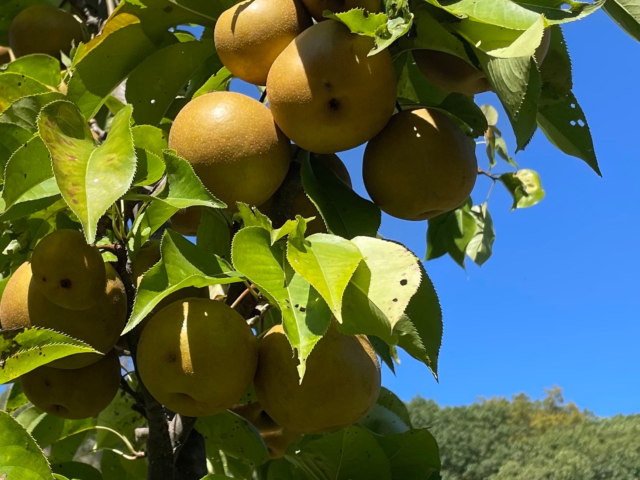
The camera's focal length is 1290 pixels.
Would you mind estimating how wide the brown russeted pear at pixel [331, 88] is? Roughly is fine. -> 3 inches.
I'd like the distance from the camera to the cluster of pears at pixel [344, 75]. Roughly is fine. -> 30 inches.
